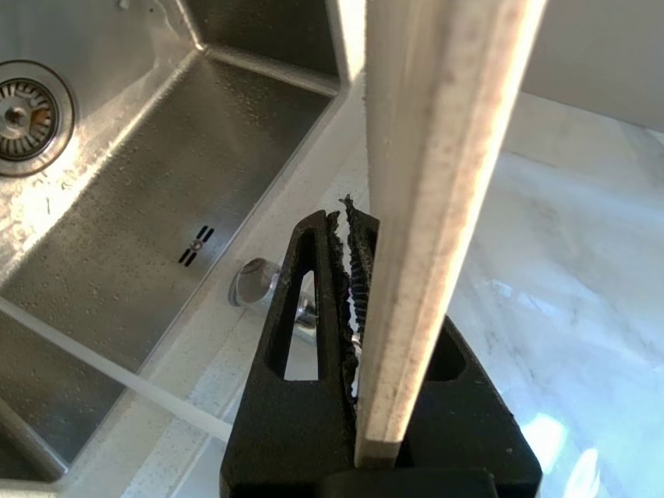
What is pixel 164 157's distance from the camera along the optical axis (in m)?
0.572

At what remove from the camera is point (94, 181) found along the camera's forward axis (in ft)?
1.847

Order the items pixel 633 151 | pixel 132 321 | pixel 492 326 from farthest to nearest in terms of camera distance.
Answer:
pixel 633 151
pixel 492 326
pixel 132 321

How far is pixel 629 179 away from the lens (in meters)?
0.612

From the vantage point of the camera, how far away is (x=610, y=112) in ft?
2.134

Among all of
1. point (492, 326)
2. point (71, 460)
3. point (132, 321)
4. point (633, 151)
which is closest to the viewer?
point (71, 460)

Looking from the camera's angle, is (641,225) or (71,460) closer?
(71,460)

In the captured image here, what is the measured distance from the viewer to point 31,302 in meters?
0.506

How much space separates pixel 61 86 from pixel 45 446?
355 millimetres

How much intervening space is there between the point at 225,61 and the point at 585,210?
0.473 m

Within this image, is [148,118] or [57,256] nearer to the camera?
[57,256]

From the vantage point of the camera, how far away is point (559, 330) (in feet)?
1.771

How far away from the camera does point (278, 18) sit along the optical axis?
1.771 ft

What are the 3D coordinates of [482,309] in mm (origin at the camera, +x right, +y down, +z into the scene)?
(162, 66, 560)

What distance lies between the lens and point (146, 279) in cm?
51.0

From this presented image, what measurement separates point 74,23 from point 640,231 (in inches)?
25.35

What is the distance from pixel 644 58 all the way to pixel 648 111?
0.250 feet

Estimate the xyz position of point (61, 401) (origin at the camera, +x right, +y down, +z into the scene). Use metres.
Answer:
(-0.261, 0.147, 0.464)

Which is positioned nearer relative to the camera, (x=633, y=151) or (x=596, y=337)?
(x=596, y=337)

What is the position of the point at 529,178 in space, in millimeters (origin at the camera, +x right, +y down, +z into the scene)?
(241, -87, 630)

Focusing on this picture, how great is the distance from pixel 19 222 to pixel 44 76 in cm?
15.4

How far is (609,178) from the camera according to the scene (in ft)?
2.023

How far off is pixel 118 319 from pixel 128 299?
22mm
